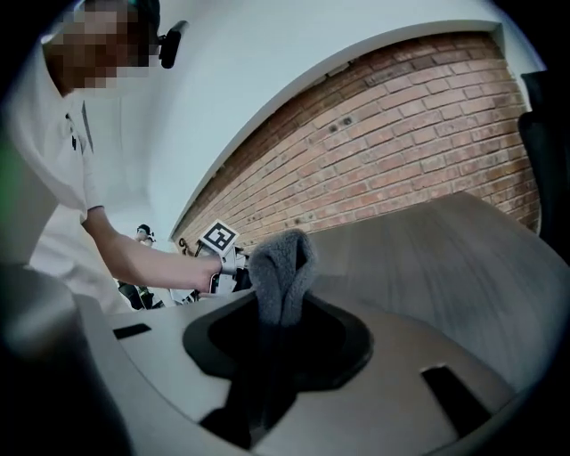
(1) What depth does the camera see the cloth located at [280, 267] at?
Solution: ~8.8 centimetres.
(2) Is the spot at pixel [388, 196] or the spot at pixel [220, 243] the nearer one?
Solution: The spot at pixel [220, 243].
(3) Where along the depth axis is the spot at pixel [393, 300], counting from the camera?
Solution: ~20.6 centimetres.
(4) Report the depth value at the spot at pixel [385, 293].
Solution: ~23.2 centimetres.
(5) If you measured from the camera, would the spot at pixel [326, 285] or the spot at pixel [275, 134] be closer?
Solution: The spot at pixel [326, 285].
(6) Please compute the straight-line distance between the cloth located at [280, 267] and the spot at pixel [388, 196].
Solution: ~65.4 centimetres.
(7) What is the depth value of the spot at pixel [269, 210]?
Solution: ~90.6 centimetres.
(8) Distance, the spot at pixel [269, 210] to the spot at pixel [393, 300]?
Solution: ~80.9 centimetres.
